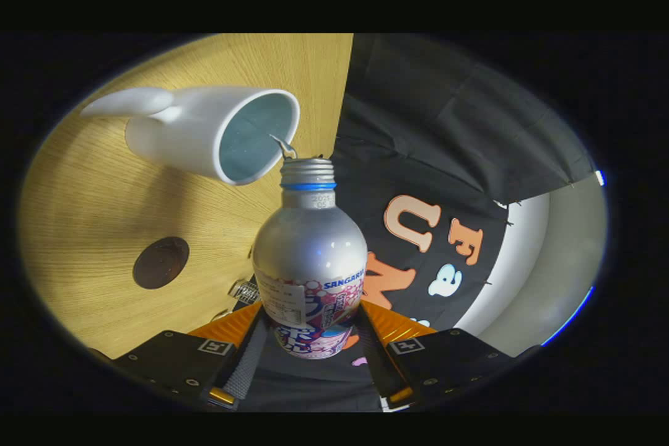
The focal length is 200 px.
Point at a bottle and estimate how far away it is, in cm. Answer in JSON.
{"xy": [310, 245], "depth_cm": 9.3}
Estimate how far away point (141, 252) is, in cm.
17.9
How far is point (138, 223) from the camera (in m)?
0.163
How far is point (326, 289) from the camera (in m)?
0.096
